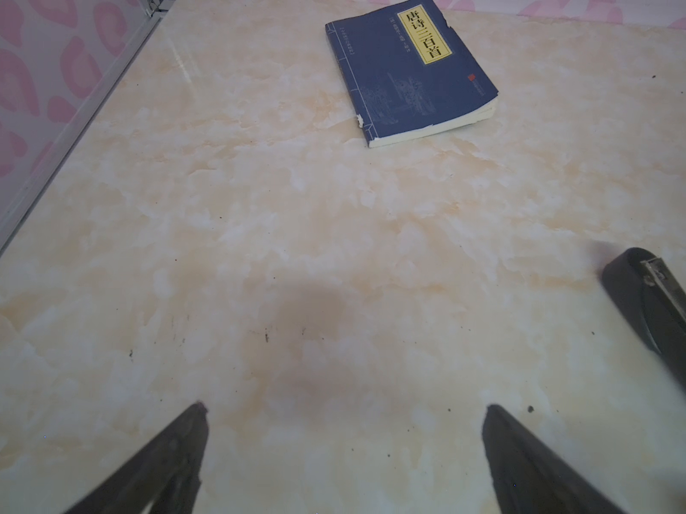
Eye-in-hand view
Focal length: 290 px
Scanning the gripper left-to-right across the camera view, does it line up with the long black stapler located at (x=645, y=291) before or after crossing where it is now? after
If the gripper was sweeping leftward in the camera view to line up with the long black stapler located at (x=645, y=291) and stopped now, which describes its error, overshot or stopped short? overshot
If this photo were turned upside down, which would then appear lower in it: the blue book located at (x=419, y=86) or the long black stapler located at (x=645, y=291)? the blue book
